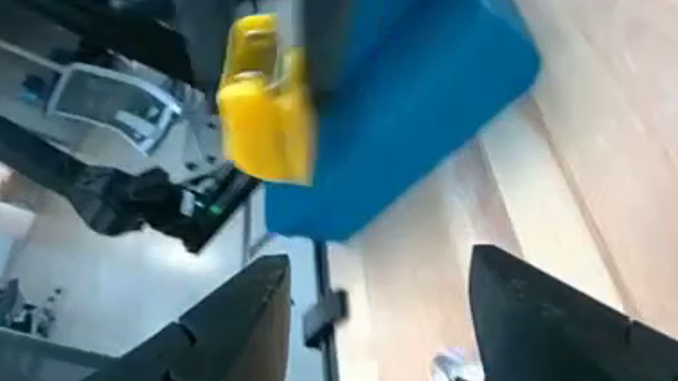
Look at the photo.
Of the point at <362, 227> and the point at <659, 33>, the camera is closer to the point at <659, 33>.
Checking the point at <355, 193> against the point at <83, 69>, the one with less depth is the point at <355, 193>.
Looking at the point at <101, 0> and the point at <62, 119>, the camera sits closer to the point at <101, 0>.
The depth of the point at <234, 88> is 4 inches.
